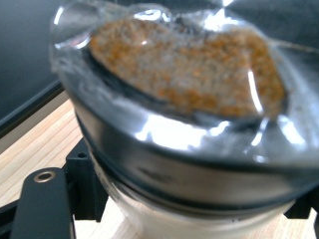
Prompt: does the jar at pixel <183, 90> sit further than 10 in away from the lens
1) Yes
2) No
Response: 2

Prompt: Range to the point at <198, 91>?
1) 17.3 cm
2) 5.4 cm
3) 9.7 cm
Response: 1

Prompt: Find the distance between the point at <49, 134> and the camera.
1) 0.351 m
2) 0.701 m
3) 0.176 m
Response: 3

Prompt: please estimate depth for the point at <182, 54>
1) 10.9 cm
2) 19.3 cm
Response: 2

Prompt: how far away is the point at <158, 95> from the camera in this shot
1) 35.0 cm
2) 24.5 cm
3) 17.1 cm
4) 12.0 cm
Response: 3

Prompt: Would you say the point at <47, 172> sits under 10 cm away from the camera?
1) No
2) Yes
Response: 2

